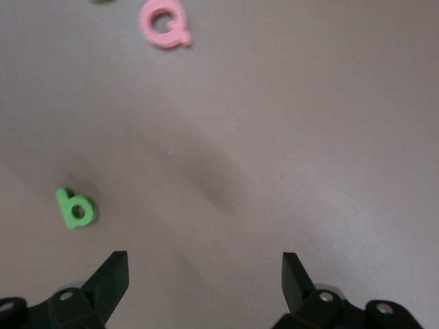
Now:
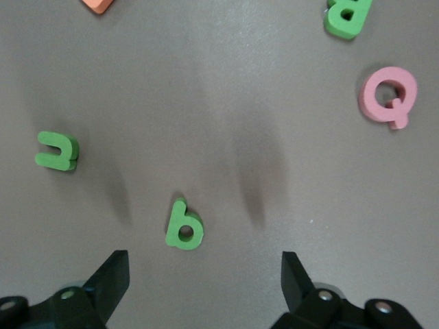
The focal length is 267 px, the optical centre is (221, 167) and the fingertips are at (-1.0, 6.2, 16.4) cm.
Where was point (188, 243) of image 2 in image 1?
[84, 218]
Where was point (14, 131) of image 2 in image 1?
out of view
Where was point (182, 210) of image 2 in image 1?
[65, 195]
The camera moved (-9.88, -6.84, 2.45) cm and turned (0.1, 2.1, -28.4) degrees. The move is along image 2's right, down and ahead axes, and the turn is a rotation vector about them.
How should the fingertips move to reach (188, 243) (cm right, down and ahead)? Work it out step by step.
In image 1: (84, 218)
Lens distortion: small
Corrected for the turn = (84, 218) rotated by (-0.1, -2.1, 28.4) degrees = (64, 144)
Disparity in x = 64 − 188 = -124 px
Pixels from centre = 64 − 221 = -157 px
Depth = (focal length × move right − pixels from centre × move ahead) / disparity = (267 × (-9.88) − (-157) × 2.45) / (-124) = (-2637.96 − (-384.65)) / (-124) = -2253.31 / (-124) = 18.2 cm
Right of the camera = (x − centre x) × depth / focal length = (188 − 221) × 18.2 / 267 = -2.2 cm
Down from the camera = (y − centre y) × depth / focal length = (243 − 167) × 18.2 / 267 = 5.2 cm
From the fingertips = (right, down, depth) − fingertips = (-2.2, 5.2, 18.2) − (-1.0, 6.2, 16.4) = (-1.2, -1.0, 1.8) cm
Would the fingertips close on that exact spot? no
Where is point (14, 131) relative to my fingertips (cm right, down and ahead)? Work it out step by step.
In image 1: out of view, so can't triangulate
Depth by eye ≈ 18.0 cm
Right of the camera = (x − centre x) × depth / focal length = (14 − 221) × 18.0 / 267 = -14.0 cm
Down from the camera = (y − centre y) × depth / focal length = (131 − 167) × 18.0 / 267 = -2.4 cm
From the fingertips = (right, down, depth) − fingertips = (-14.0, -2.4, 18.0) − (-1.0, 6.2, 16.4) = (-13.0, -8.6, 1.6) cm
Would the fingertips close on that exact spot? no
